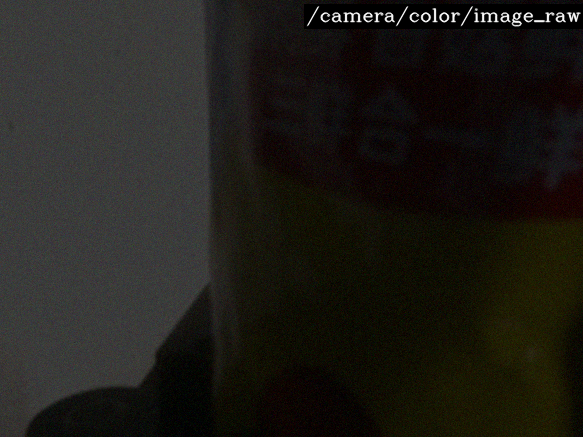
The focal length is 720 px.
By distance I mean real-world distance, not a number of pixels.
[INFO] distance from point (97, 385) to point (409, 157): 16.8 cm
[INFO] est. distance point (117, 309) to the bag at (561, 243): 17.8 cm
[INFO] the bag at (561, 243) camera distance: 4.8 cm
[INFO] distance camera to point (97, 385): 20.1 cm
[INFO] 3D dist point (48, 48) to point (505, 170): 18.2 cm
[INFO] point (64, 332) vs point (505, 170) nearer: Point (505, 170)
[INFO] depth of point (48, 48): 20.7 cm
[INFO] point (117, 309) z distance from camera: 21.1 cm
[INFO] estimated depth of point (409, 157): 5.1 cm
